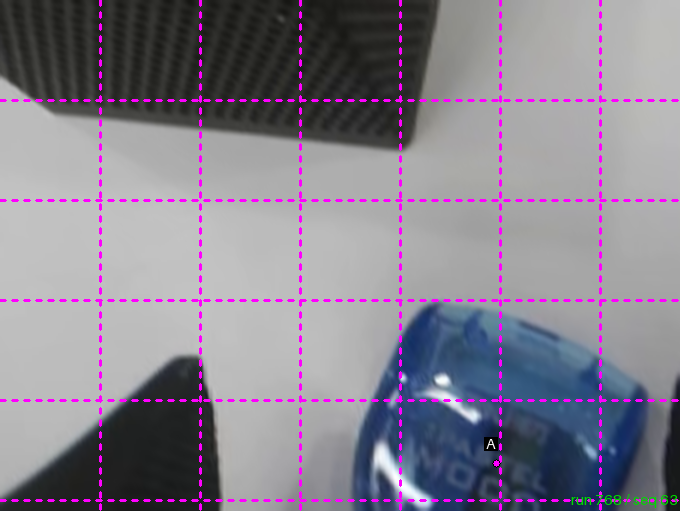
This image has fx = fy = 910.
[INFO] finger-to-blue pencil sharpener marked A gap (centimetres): 1.5
